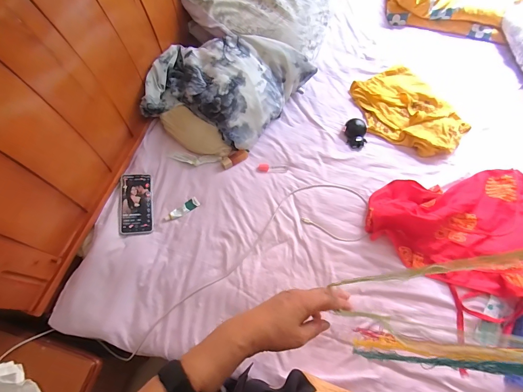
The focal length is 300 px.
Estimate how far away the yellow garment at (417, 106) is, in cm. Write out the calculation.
Edge pixels: (368, 78), (449, 153)
Physical span across the line of sight ≈ 34.4 cm
Apparent span = √((449 - 368)² + (153 - 78)²) = 110 px
Distance = focal length × physical span / apparent span = 300 × 34.4 / 110 = 93.8 cm
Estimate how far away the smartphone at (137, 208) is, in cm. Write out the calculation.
Edge pixels: (135, 174), (135, 234)
Physical span across the line of sight ≈ 15.5 cm
Apparent span = 234 - 174 = 60 px
Distance = focal length × physical span / apparent span = 300 × 15.5 / 60 = 77.5 cm
